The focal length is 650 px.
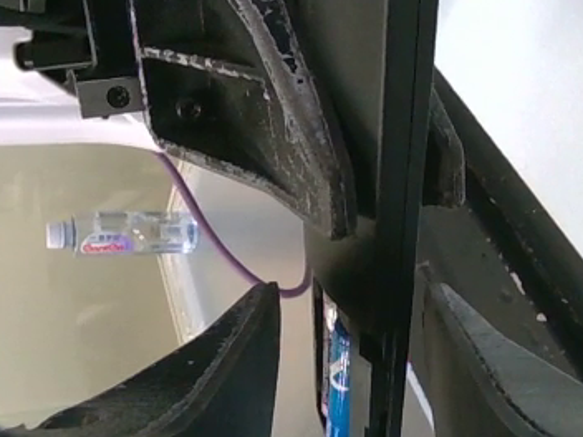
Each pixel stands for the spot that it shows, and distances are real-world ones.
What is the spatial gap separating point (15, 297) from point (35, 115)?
36.21 inches

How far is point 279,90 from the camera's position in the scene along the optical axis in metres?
0.124

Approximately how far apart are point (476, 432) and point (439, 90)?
390 millimetres

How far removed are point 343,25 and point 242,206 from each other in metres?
0.629

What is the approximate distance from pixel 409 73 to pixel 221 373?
57mm

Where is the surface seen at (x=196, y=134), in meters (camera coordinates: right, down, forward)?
(-0.022, -0.020, 0.157)

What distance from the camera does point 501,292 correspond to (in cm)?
37.1

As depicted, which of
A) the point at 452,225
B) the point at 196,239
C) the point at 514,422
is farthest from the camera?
the point at 196,239

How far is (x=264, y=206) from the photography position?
68.1 cm

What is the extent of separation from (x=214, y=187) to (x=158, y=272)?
471mm

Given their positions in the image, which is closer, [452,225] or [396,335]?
[396,335]

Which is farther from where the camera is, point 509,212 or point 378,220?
point 509,212

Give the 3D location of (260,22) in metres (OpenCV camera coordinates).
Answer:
(-0.006, -0.036, 0.121)

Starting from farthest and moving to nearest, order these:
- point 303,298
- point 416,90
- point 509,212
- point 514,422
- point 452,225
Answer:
1. point 303,298
2. point 452,225
3. point 509,212
4. point 416,90
5. point 514,422

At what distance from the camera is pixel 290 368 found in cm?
62.7

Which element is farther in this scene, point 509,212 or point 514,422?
point 509,212

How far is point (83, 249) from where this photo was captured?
81.3cm

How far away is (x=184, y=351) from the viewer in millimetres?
101

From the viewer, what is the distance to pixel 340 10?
0.111 metres

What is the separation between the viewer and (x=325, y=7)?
115 millimetres

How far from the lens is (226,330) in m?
0.112

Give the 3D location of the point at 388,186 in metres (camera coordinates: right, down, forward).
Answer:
(0.018, -0.006, 0.117)

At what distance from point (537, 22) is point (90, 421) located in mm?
343
